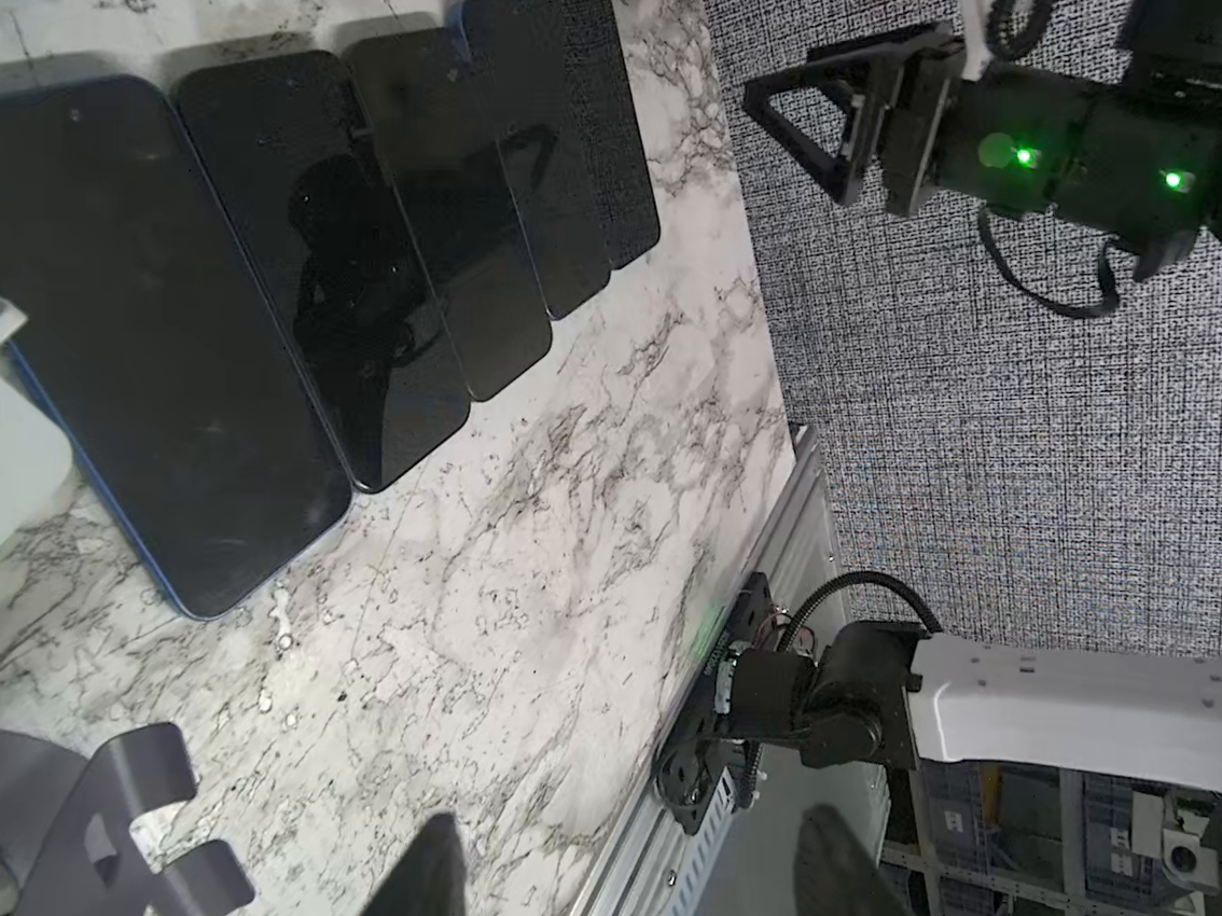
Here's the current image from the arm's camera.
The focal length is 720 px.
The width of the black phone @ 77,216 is 3 inches.
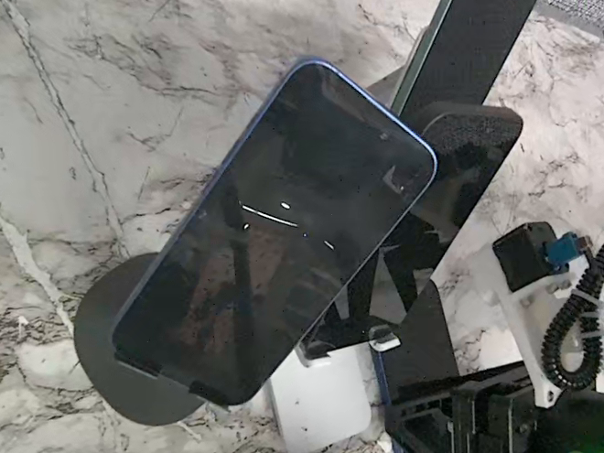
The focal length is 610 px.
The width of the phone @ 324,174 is 3 inches.
